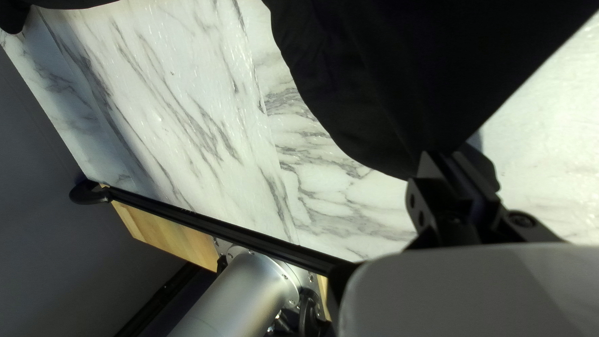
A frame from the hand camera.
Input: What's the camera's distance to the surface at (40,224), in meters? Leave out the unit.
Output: 0.612
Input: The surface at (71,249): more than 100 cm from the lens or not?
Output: no
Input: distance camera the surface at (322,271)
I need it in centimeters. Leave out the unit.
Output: 39.6
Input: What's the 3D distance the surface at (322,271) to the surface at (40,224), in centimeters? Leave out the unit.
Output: 53.7
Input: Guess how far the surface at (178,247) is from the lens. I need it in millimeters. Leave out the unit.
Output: 634
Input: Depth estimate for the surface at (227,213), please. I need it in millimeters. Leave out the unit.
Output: 454
